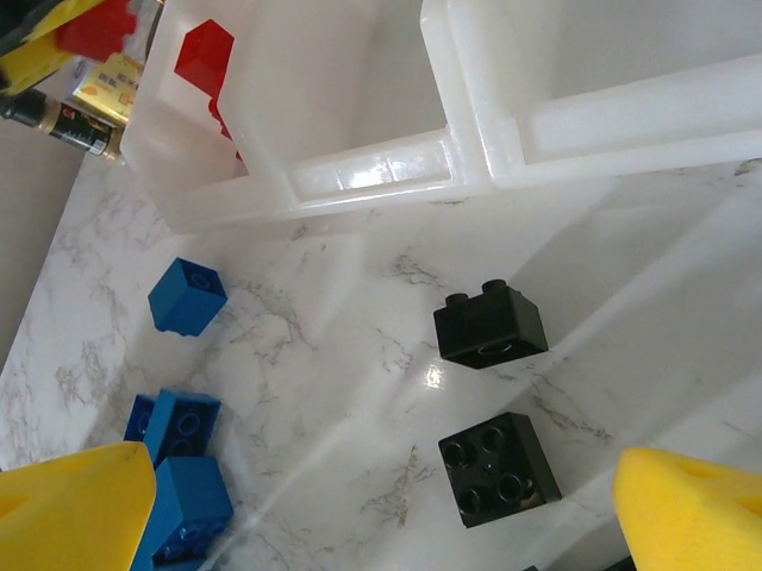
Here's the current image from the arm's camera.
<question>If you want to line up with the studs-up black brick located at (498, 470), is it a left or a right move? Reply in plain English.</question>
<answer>In the photo, the studs-up black brick located at (498, 470) is found to the right of the gripper.</answer>
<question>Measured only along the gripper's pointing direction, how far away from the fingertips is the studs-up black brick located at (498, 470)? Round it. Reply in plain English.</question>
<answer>For the fingertips to be even with the studs-up black brick located at (498, 470), the arm must advance 5 cm.</answer>
